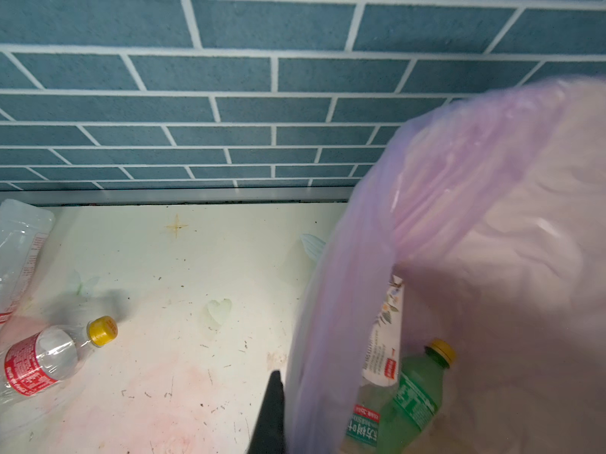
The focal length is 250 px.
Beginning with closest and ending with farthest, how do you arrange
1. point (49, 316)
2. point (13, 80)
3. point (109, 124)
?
1. point (13, 80)
2. point (109, 124)
3. point (49, 316)

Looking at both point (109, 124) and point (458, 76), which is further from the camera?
point (109, 124)

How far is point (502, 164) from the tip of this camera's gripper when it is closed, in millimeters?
160

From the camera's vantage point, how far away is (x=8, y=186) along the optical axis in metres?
0.38

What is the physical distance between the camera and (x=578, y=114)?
0.14 metres

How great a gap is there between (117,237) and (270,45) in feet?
1.12

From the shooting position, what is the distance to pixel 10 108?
0.850 feet

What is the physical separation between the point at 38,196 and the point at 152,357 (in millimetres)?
311

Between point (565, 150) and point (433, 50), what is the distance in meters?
0.13

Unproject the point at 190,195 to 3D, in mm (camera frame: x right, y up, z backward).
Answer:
(-191, 49, -416)

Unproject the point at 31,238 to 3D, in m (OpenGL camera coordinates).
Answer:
(-0.365, -0.014, -0.313)

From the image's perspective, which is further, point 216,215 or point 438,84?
point 216,215

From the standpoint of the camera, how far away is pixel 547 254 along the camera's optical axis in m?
0.19

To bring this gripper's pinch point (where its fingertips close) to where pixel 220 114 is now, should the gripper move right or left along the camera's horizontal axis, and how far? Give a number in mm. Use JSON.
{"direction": "left", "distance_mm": 87}

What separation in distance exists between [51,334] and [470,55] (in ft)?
1.68

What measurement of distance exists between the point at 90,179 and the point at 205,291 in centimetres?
25.4

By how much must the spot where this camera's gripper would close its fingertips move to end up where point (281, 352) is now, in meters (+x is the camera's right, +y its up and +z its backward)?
(-0.024, -0.111, -0.260)

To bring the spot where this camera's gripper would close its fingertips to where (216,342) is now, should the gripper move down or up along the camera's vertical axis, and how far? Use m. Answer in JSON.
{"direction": "down", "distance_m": 0.098}

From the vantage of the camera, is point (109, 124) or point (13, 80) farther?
point (109, 124)

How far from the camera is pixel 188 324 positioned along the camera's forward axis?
34.7cm

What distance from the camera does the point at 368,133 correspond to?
319 mm

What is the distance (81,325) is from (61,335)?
5.0cm

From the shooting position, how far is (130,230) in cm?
38.0

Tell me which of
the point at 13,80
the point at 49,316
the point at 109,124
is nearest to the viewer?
the point at 13,80

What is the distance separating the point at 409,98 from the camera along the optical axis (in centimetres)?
27.5

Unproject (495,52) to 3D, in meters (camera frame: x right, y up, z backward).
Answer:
(0.162, 0.138, -0.235)

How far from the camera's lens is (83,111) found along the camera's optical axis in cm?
27.1
